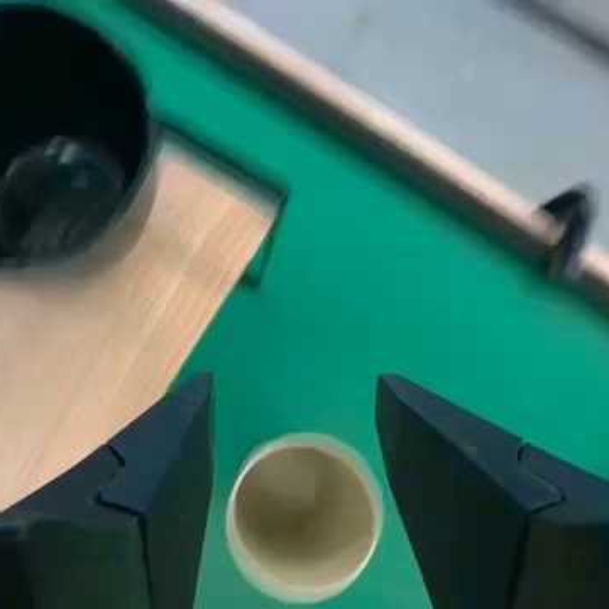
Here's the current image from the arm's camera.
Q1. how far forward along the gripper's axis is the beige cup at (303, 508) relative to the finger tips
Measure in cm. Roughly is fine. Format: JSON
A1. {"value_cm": 21}

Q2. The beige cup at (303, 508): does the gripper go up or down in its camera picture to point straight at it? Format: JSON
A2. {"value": "down"}

